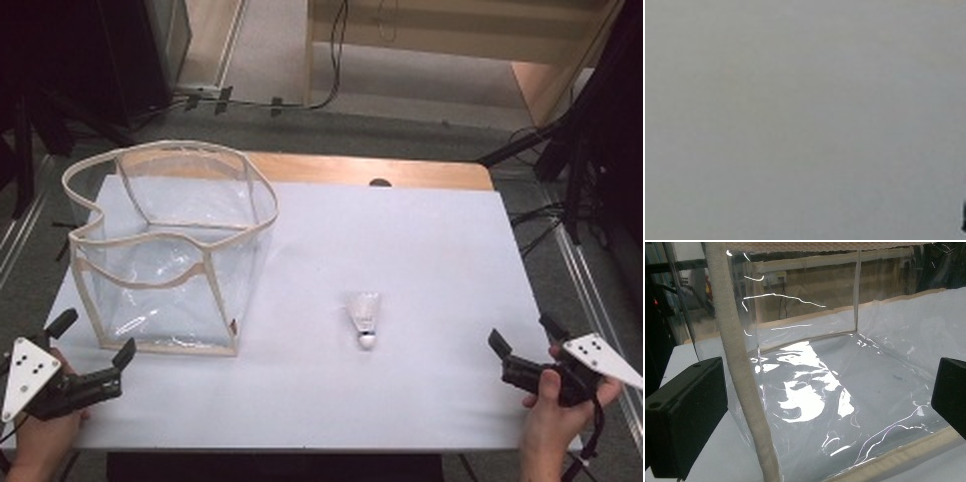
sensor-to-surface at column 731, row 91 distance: 299 mm
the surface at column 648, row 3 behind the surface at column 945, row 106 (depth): 104 mm
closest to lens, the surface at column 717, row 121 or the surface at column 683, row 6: The surface at column 717, row 121
